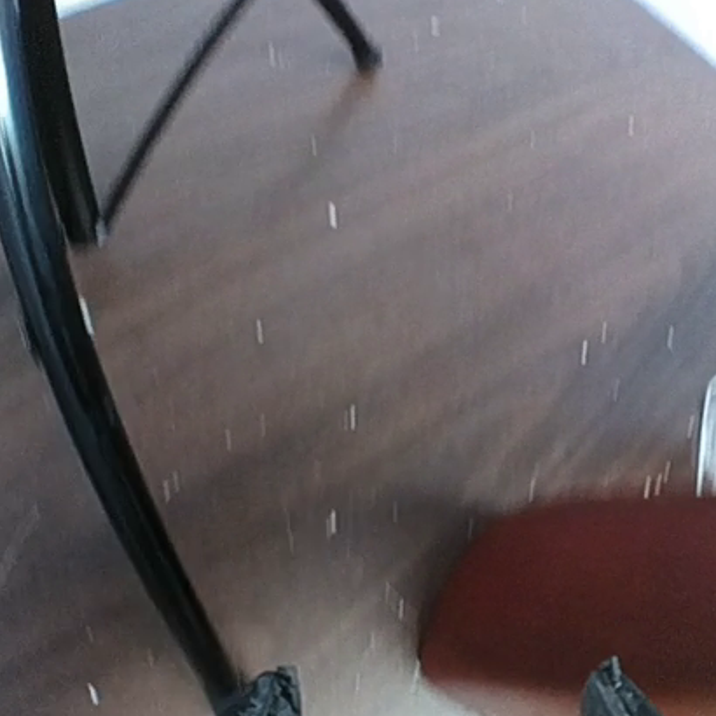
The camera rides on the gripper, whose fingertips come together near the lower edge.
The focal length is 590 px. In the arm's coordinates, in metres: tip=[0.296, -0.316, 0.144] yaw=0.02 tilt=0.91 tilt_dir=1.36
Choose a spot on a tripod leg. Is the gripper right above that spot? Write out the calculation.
Tripod leg: at (367, 58)
Going straight down, the gripper lands at: (346, 674)
Offset right in the image ≈ -0.018 m (as if seen from straight overhead; perspective puts the point's pixel right of the landing spot)
Offset up in the image ≈ 0.350 m
Image right, in the arm's axes = (cos(yaw), sin(yaw)) = (cos(0.02), sin(0.02)) = (1.000, 0.020)
Image up, in the arm's axes = (-sin(yaw), cos(yaw)) = (-0.020, 1.000)
Move = offset right * image right + offset up * image up = -0.018 * (1.000, 0.020) + 0.350 * (-0.020, 1.000) = (-0.025, 0.350) m
New position = tip + move = (0.296, -0.316) + (-0.025, 0.350) = (0.271, 0.034) m
Length of the move = sqrt((-0.025)^2 + 0.350^2) = 0.351 m
Lined up (within 0.02 m)? 0.351 >= 0.02, so no
